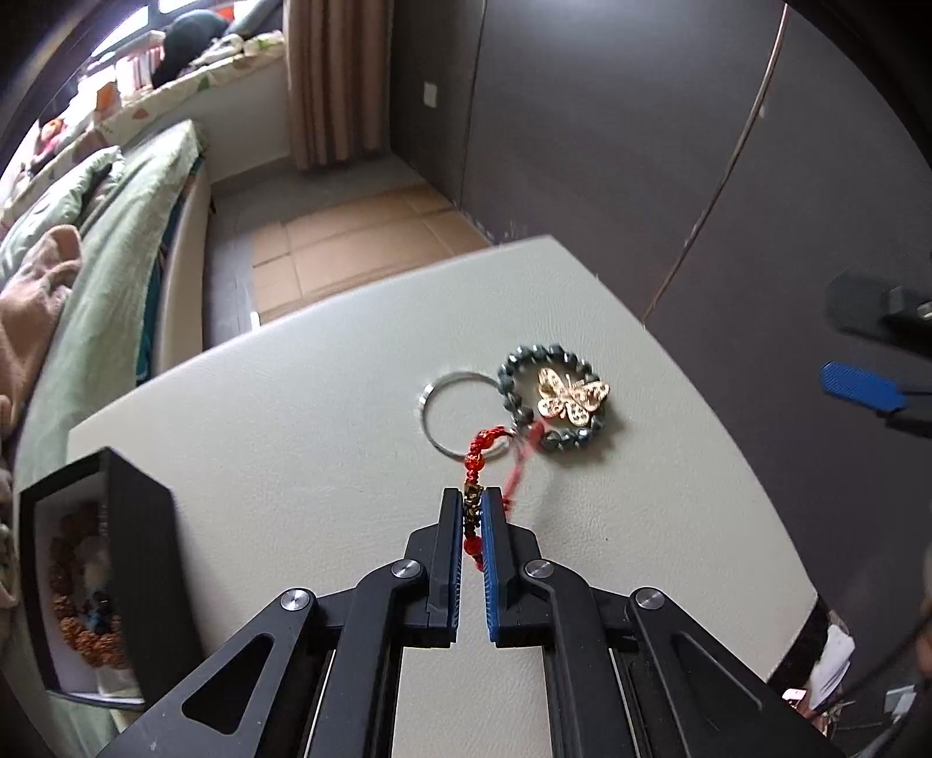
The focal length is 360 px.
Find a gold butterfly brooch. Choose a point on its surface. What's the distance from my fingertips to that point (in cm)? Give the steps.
Where the fingertips would meet: at (468, 499), depth ≈ 13.1 cm
Gold butterfly brooch: at (571, 401), depth ≈ 19.2 cm
Ahead = object depth - fingertip depth = 19.2 - 13.1 = 6.1 cm
Right of the fingertips ≈ 5.7 cm
Down from the fingertips ≈ -3.7 cm
Distance = sqrt(ahead^2 + right^2 + down^2) = sqrt(6.1^2 + 5.7^2 + (-3.7)^2) = 9.1 cm
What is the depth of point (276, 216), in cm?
101.5
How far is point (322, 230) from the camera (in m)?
0.975
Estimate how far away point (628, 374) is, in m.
0.210
